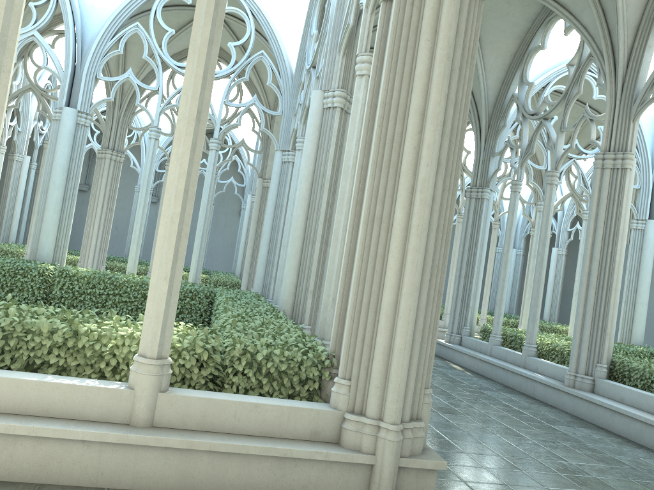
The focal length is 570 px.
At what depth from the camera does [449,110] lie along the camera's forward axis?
410cm

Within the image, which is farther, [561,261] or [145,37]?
[561,261]

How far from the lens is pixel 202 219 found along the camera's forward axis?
1214 centimetres

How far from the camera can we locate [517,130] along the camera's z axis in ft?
44.8

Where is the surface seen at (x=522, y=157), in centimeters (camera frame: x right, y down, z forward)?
(409, -182, 1184)

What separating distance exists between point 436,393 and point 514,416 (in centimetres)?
120

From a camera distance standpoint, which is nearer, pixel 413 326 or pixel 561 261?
pixel 413 326

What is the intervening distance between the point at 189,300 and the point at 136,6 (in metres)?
6.31

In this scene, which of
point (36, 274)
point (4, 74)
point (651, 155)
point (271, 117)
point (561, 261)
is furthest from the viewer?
point (561, 261)

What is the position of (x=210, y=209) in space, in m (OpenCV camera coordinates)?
(-3.45, -1.05, 16.76)

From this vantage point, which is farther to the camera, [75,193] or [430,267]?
[75,193]

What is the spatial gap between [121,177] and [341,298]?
1033 inches

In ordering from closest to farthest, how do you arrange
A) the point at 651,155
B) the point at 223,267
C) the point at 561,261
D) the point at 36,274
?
the point at 36,274 < the point at 651,155 < the point at 561,261 < the point at 223,267

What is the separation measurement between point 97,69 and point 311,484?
10.6 metres

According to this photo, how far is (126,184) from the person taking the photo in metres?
28.3

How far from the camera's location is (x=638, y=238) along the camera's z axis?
14.3 m

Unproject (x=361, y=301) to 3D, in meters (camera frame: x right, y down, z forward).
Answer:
(0.25, 0.41, 4.11)

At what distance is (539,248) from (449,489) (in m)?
7.03

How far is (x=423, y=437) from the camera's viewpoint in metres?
4.07

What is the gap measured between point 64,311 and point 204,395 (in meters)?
1.60

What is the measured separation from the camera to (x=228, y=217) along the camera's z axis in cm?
2934

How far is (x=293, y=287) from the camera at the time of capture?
7.81 meters

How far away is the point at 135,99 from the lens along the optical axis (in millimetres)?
16360
